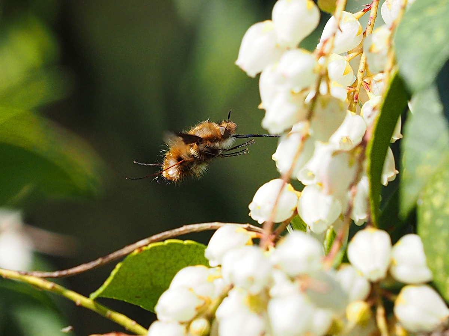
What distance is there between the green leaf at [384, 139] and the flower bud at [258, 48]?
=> roughly 2.2 cm
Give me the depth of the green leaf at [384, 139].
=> roughly 11.7 cm
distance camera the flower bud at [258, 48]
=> roughly 12.1 cm
